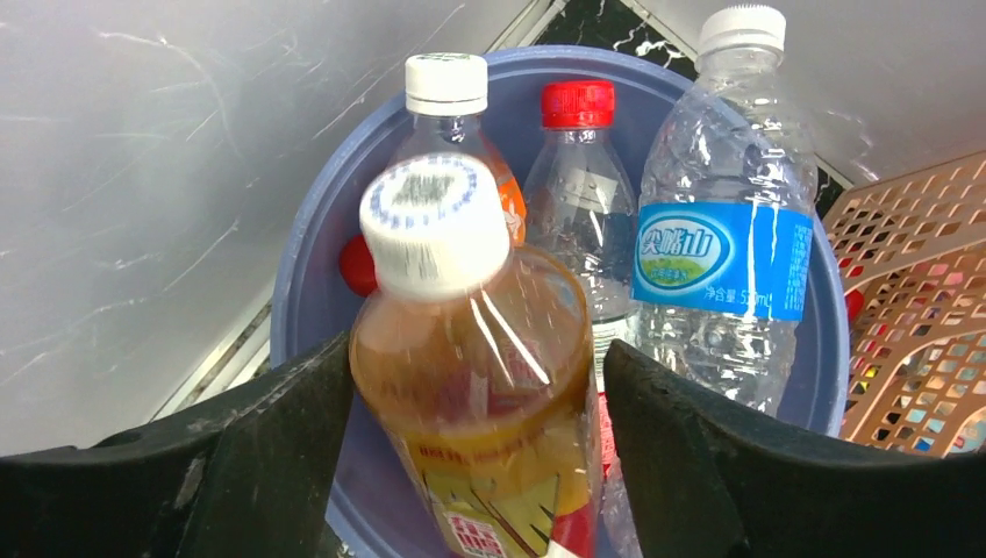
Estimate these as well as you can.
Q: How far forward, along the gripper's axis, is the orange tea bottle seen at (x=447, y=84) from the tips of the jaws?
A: 79 mm
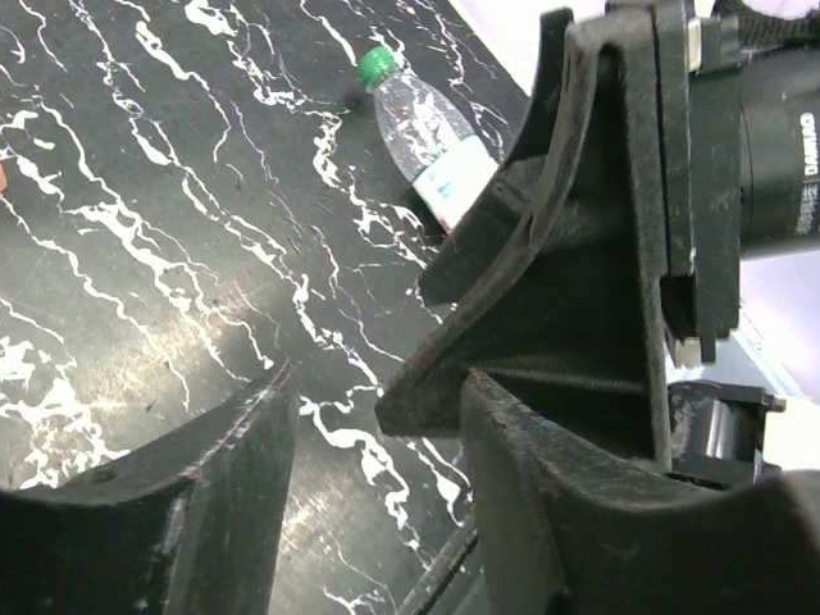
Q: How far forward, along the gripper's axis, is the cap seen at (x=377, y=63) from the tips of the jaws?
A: 344 mm
